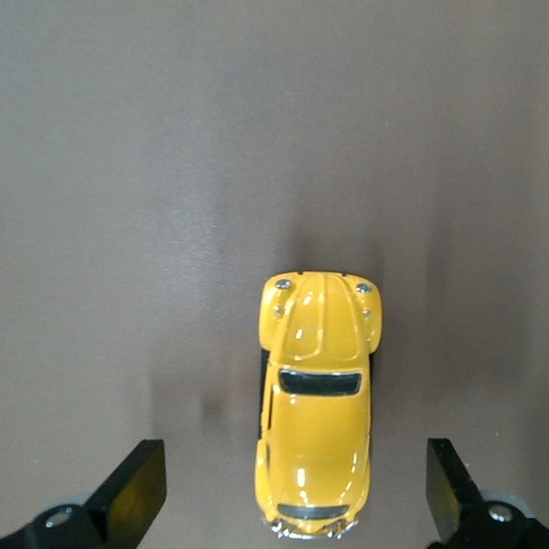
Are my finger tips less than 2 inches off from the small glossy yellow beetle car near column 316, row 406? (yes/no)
Yes.
